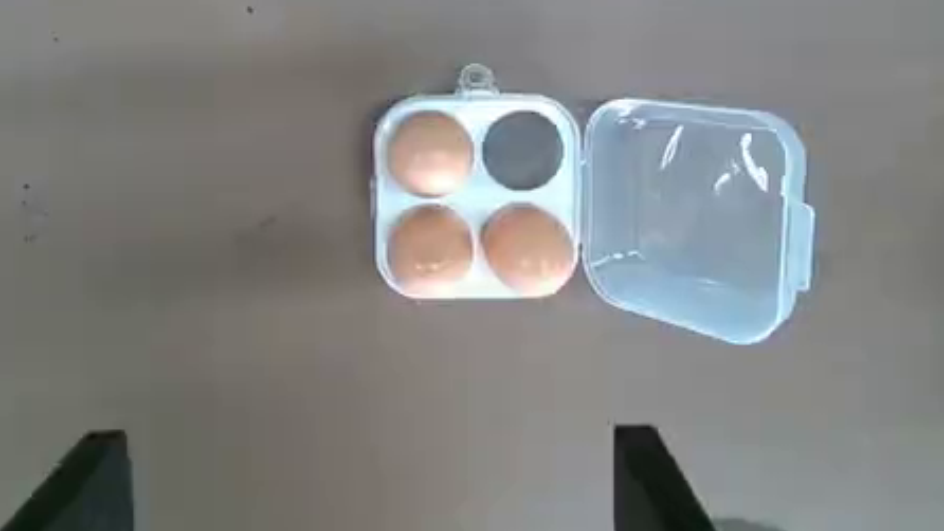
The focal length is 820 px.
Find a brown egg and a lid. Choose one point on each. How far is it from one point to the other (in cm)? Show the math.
Brown egg: at (528, 246), depth ≈ 39.8 cm
Lid: at (697, 216), depth ≈ 38.6 cm
Difference in the image plane ≈ 8.0 cm
Depth difference = 39.8 − 38.6 = 1.2 cm
Distance = √(difference in the image plane² + depth difference²) = √(8.0² + 1.2²) = 8.1 cm
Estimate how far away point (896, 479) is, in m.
0.474
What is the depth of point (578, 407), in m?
0.462
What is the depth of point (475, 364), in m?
0.456
